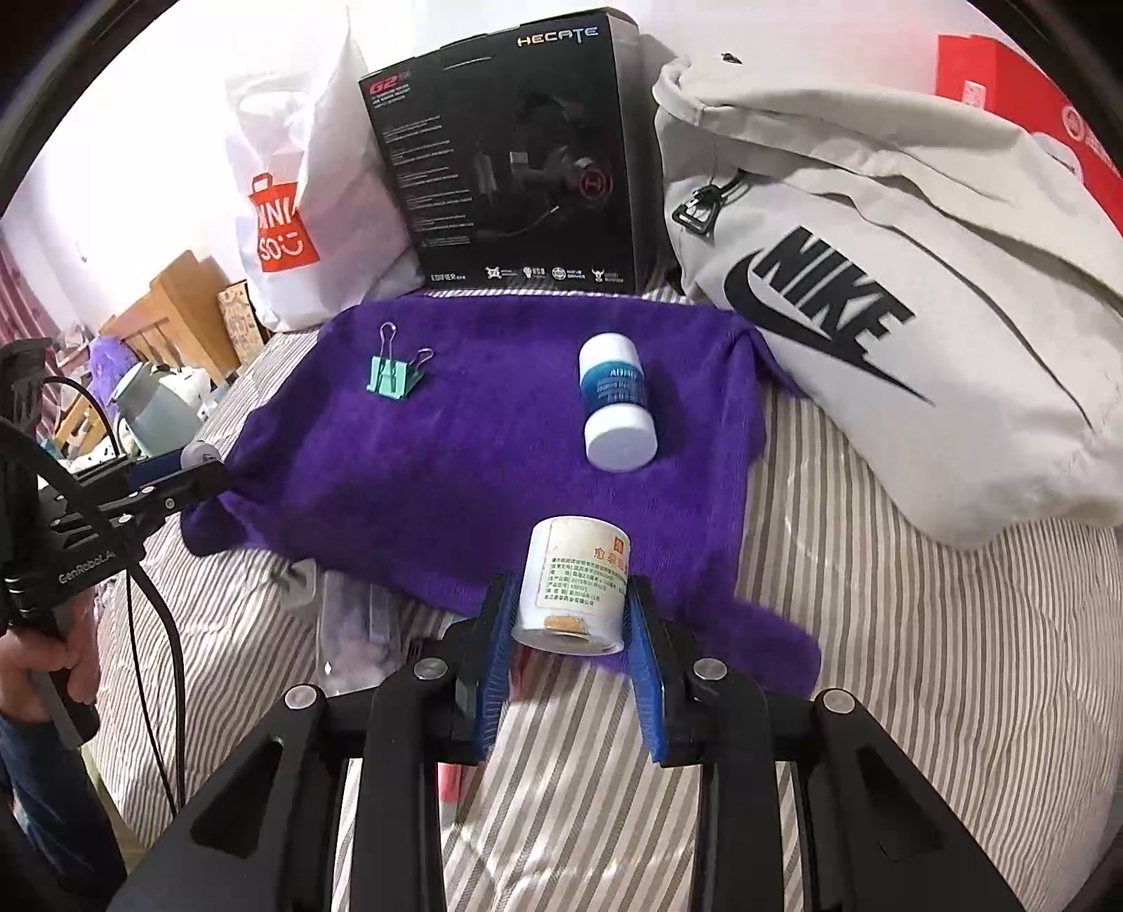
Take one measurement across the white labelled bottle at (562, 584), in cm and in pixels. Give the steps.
Physical size ~ 2.7 cm
Opposite edges: (522, 582), (627, 589)
Apparent size = sqrt((627 - 522)**2 + (589 - 582)**2) = 105 px
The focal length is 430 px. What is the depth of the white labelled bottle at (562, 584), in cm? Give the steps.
Depth = focal length * physical size / apparent size = 430 * 2.7 / 105 = 11.1 cm
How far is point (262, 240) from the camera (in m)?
0.287
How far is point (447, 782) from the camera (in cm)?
14.0
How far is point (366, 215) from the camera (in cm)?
30.4
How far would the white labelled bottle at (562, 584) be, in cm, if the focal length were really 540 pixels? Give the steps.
Depth = focal length * physical size / apparent size = 540 * 2.7 / 105 = 13.9 cm
